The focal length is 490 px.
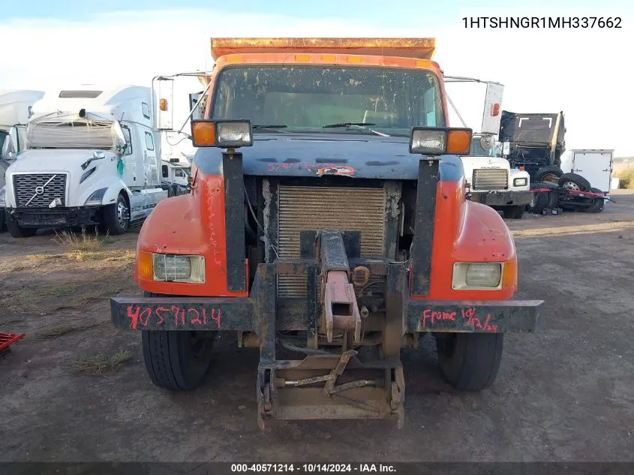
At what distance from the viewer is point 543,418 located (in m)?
3.33

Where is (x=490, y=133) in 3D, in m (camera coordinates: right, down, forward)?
(1.64, -0.98, 4.66)

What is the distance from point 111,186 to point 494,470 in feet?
32.2

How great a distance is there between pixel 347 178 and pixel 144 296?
1550 mm

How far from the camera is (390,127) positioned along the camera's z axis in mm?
4074

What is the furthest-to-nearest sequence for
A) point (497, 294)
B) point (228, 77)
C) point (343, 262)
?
point (228, 77), point (497, 294), point (343, 262)

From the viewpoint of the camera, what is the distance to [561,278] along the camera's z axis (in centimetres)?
710

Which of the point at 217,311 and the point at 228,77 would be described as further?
the point at 228,77

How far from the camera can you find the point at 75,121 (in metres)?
10.6

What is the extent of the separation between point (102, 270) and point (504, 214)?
1189 centimetres

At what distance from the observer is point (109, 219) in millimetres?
10602

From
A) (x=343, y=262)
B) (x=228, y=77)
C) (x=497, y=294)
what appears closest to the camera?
(x=343, y=262)

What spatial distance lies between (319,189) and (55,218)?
8.66 m

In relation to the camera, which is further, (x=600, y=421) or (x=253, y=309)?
(x=600, y=421)

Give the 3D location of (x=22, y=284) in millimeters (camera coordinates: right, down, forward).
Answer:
(-3915, 629, 6574)

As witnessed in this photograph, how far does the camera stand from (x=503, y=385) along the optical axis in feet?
12.5

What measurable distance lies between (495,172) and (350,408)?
11.9 meters

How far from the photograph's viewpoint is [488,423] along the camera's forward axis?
3.27 metres

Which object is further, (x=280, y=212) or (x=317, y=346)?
(x=280, y=212)

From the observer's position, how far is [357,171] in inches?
118

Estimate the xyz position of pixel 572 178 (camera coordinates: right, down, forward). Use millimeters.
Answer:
(8378, -1916, 16172)

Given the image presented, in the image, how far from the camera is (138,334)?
4.73 meters

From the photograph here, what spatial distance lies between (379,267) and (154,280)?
1.40 meters
